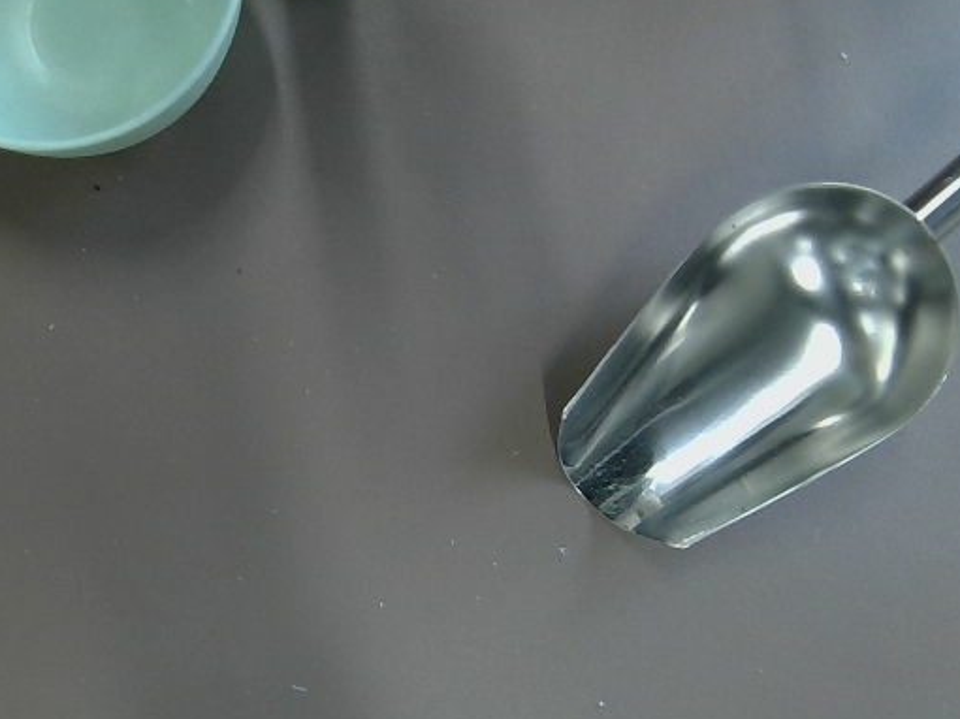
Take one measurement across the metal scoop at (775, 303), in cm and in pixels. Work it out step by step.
True size ≈ 9.6 cm
Edge pixels: (727, 219), (860, 453)
Size in pixels = √((860 - 727)² + (453 - 219)²) = 269 px
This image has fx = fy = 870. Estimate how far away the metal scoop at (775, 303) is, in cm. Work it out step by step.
Distance from the camera = focal length · true size / size in pixels = 870 · 9.6 / 269 = 31.0 cm
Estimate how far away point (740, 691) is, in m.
0.34
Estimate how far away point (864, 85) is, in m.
0.34
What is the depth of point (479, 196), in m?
0.34
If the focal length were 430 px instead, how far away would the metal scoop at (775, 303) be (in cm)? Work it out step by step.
Distance from the camera = focal length · true size / size in pixels = 430 · 9.6 / 269 = 15.3 cm
